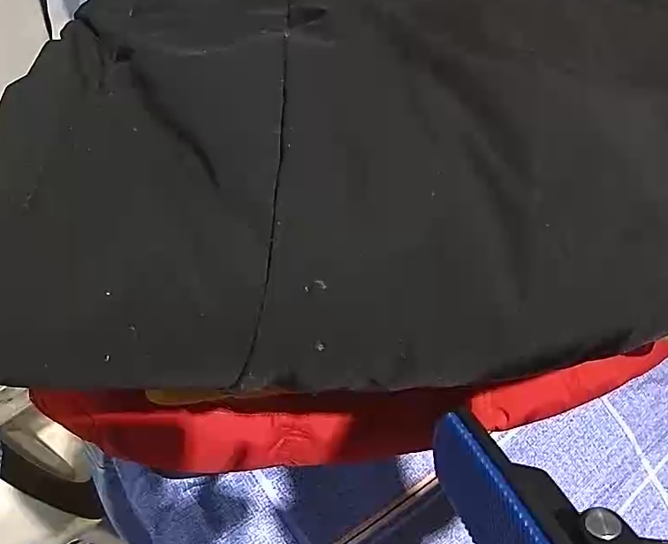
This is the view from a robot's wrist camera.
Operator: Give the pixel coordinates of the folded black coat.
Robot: x=343, y=175
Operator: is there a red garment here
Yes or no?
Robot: yes
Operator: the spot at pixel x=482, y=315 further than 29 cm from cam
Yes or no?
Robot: no
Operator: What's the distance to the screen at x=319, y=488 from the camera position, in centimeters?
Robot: no screen in this image
